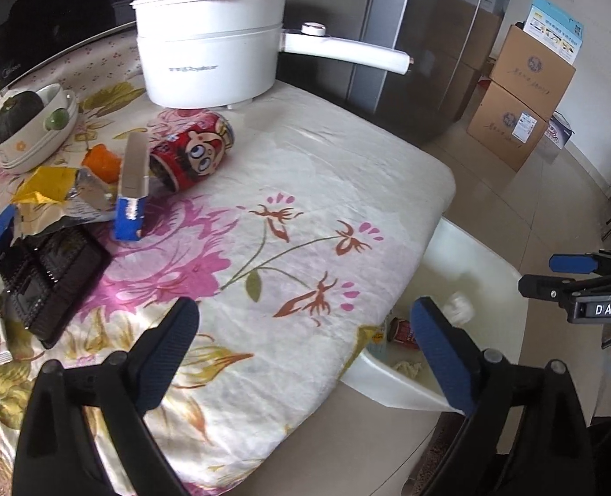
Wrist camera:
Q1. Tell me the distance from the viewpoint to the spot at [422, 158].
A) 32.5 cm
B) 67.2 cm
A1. A) 32.5 cm

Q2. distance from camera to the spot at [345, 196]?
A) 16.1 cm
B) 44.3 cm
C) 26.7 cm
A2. C) 26.7 cm

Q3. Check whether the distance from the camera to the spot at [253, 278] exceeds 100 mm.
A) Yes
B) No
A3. A) Yes

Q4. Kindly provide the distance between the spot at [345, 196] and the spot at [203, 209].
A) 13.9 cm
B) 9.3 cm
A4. A) 13.9 cm

